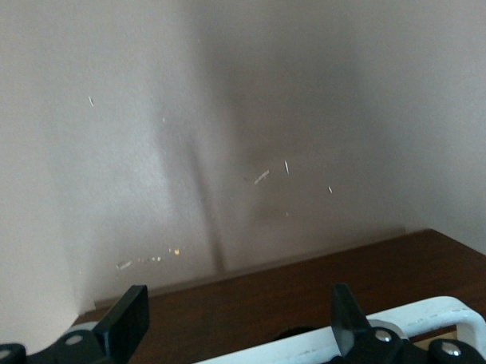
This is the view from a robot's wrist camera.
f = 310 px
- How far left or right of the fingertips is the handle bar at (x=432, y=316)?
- 9 cm to the right
